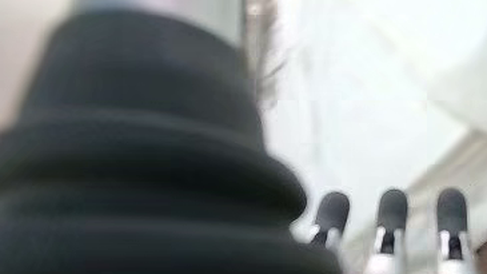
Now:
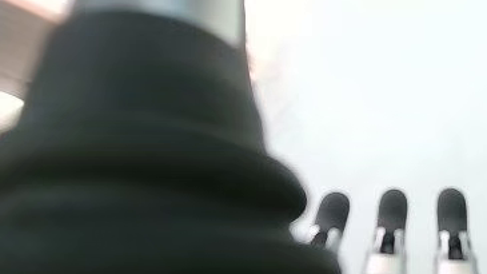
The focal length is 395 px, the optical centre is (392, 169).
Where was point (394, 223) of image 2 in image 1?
on the gripper
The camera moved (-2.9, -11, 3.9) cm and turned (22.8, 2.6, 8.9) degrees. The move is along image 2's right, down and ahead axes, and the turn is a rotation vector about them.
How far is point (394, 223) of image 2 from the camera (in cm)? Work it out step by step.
Match in image 1: it moves with the camera, so can't triangulate
Estimated depth ≈ 15.6 cm
